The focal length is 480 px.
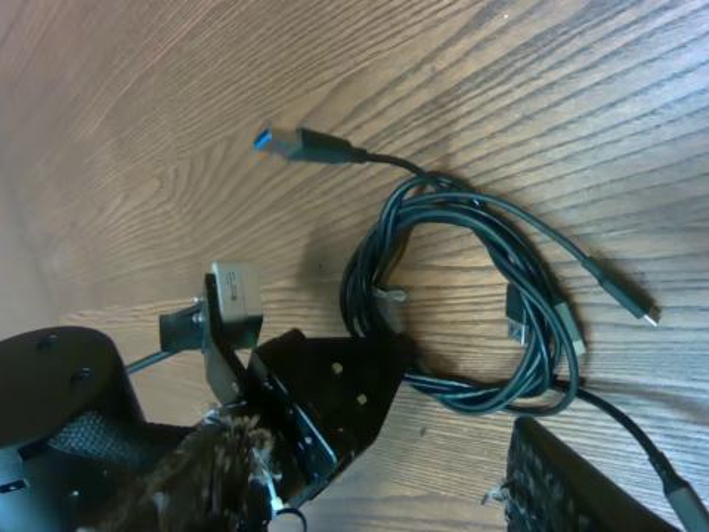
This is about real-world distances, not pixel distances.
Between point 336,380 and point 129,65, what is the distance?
38.2 centimetres

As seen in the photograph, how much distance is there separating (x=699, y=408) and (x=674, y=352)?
28 millimetres

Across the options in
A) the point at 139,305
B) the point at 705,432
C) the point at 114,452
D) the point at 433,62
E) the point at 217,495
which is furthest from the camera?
the point at 139,305

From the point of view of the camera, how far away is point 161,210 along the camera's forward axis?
0.49 meters

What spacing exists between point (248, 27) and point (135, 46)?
0.17m

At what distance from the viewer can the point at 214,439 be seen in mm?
80

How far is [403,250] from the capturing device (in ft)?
0.97

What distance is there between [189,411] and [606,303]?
490 millimetres

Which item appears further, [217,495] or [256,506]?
[256,506]

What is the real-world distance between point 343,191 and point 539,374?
0.17 metres

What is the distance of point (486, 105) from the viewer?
9.29 inches

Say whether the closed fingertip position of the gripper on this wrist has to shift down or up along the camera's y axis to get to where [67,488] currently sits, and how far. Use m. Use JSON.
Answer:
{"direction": "down", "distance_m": 0.034}

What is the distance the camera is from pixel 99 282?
65.6cm

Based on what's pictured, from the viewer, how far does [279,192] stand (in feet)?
1.18

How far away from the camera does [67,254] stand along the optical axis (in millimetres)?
716

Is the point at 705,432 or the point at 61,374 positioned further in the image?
the point at 705,432

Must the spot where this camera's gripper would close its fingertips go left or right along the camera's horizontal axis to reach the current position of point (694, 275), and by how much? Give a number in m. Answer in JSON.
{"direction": "right", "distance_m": 0.138}

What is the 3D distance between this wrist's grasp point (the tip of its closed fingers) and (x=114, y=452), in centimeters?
10.9

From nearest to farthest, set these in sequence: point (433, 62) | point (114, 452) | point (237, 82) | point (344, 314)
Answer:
point (114, 452)
point (433, 62)
point (344, 314)
point (237, 82)

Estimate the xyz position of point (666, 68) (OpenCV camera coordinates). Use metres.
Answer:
(0.125, -0.079, 0.181)

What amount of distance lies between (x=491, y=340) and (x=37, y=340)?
0.21 meters

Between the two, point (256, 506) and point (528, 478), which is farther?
point (256, 506)

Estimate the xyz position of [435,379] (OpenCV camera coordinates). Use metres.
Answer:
(0.050, 0.070, 0.295)

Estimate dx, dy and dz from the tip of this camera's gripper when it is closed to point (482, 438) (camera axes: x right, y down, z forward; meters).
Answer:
(0.073, 0.072, 0.197)

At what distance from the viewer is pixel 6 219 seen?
805 mm

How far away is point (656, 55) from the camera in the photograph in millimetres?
182

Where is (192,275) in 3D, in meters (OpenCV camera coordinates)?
(-0.157, 0.009, 0.481)
